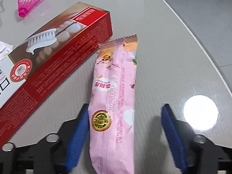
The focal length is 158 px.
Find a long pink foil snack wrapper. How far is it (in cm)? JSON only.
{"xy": [114, 109], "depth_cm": 10.7}
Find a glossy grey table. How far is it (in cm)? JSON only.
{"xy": [150, 20], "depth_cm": 20.6}
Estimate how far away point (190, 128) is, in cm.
8.5
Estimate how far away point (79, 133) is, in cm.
8.8
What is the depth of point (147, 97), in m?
0.139
